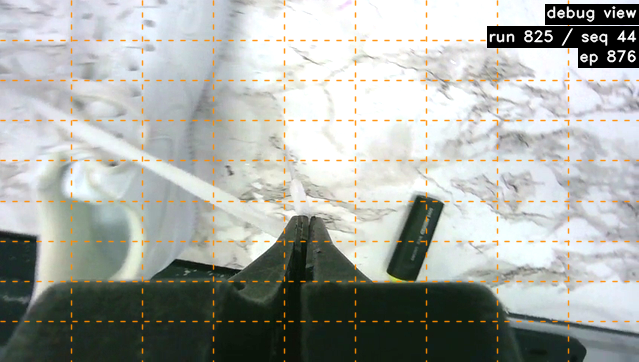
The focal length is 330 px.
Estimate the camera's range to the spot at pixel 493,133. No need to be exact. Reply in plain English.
From the lens, the spot at pixel 493,133 is about 26 cm away.

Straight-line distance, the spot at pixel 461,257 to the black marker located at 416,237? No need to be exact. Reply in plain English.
A string stretched from the spot at pixel 461,257 to the black marker located at 416,237 would measure 5 cm.

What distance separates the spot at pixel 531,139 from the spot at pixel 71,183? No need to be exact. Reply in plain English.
Straight-line distance, the spot at pixel 531,139 to the spot at pixel 71,183: 31 cm.

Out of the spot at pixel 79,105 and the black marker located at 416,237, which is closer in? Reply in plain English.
Depth-wise, of the spot at pixel 79,105 and the black marker located at 416,237, the nearer is the spot at pixel 79,105.

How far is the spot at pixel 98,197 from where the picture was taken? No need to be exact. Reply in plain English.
The distance between the camera and the spot at pixel 98,197 comes out to 17 cm.

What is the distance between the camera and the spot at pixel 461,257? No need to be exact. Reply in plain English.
From where the picture was taken, the spot at pixel 461,257 is about 29 cm away.

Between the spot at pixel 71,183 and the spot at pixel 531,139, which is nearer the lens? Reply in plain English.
Of the spot at pixel 531,139 and the spot at pixel 71,183, the one in front from the camera's view is the spot at pixel 71,183.

